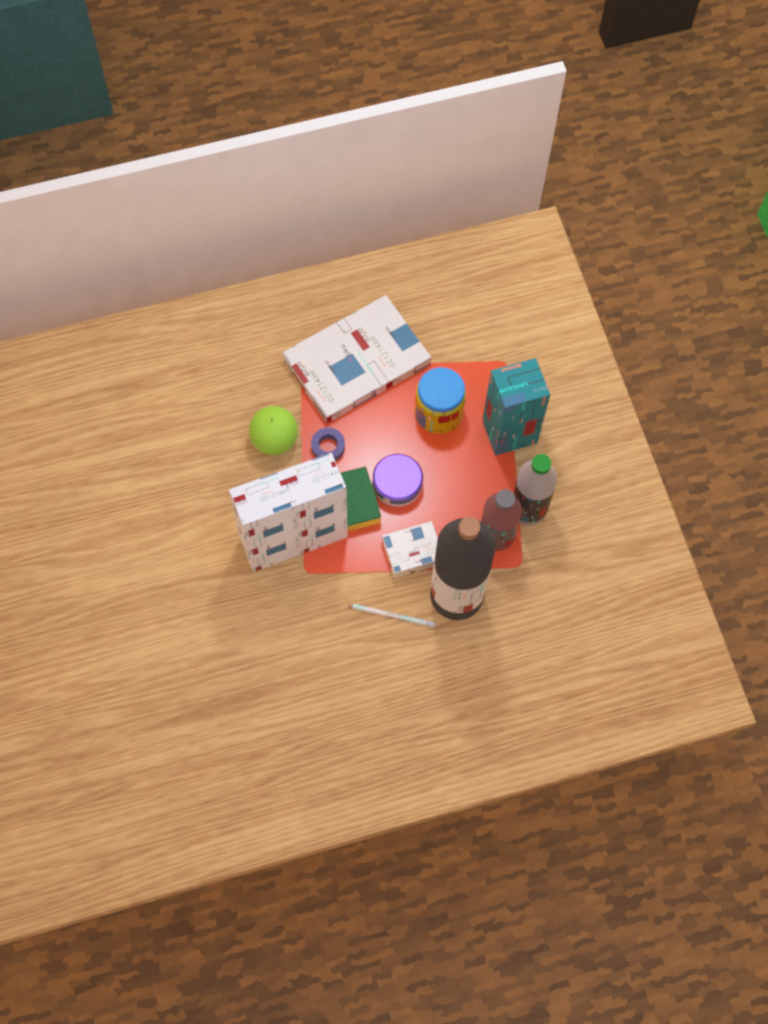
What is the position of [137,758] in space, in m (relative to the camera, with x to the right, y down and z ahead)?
(-0.385, 0.385, 2.307)

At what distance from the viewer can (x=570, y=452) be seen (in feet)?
8.232

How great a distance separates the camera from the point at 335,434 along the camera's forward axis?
8.176 ft

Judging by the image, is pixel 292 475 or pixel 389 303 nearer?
pixel 292 475

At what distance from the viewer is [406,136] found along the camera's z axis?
8.206ft

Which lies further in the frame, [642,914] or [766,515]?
[766,515]

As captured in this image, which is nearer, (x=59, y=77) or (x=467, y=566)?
(x=467, y=566)

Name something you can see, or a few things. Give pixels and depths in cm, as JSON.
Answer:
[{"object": "bottle", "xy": [502, 517], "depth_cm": 232.4}, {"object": "jar", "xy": [440, 400], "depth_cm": 243.2}]

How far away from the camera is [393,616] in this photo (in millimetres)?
2390

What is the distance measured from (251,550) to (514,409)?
47.2 centimetres

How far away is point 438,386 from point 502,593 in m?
0.357

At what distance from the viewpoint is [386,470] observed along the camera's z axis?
245.2cm

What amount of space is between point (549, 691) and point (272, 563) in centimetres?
49.4

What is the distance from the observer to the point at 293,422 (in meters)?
2.457

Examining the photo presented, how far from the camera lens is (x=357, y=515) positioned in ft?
7.965

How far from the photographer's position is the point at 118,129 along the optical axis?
365.0cm

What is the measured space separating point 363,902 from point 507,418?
114.1 cm

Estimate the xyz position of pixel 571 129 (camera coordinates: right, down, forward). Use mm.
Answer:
(466, -950, 3668)
